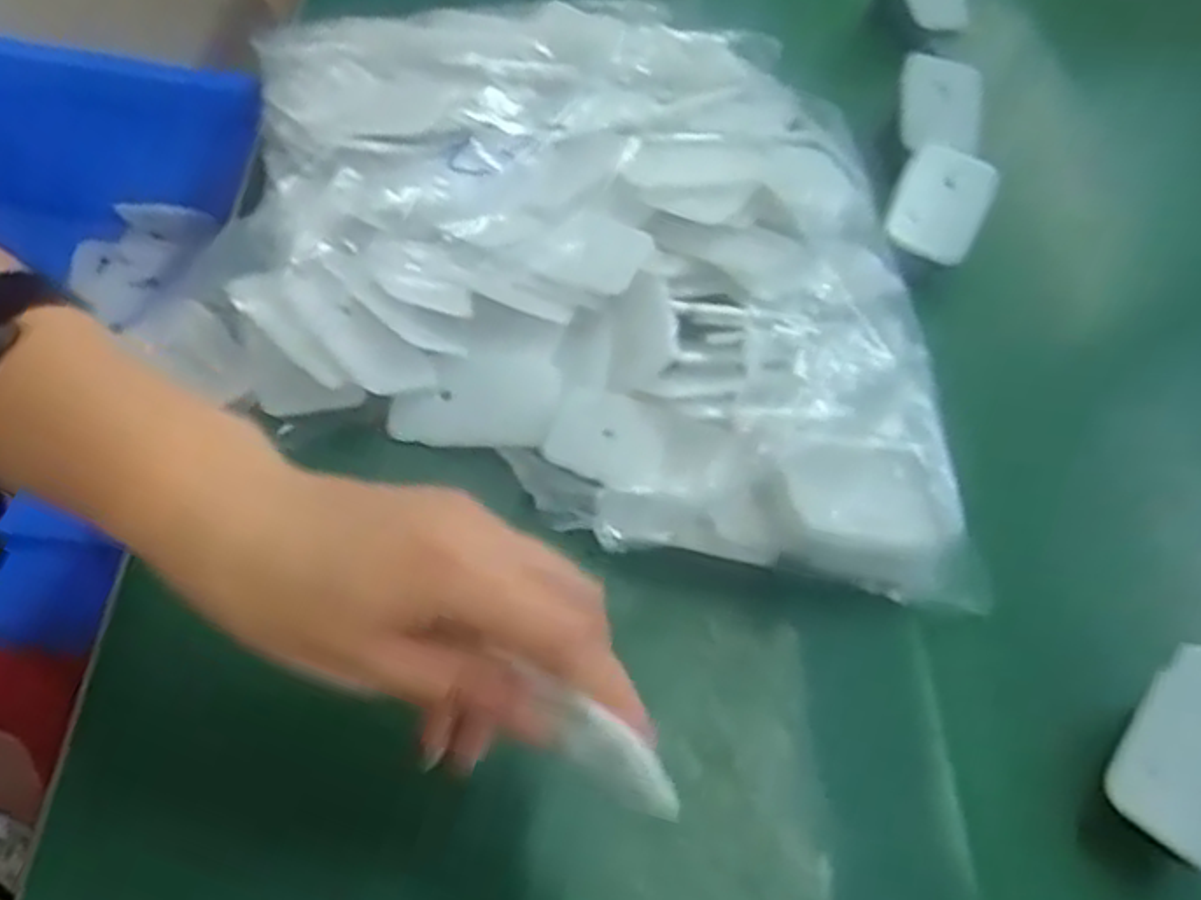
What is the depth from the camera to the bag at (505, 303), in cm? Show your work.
Edge pixels: (175, 285), (973, 592)
True span parallel to the image plane ≈ 38.7 cm
Span in the image = √((973 - 175)² + (592 - 285)²) = 855 px
Focal length ≈ 1110 px
Depth = focal length × true span / span in the image = 1110 × 38.7 / 855 = 50.2 cm
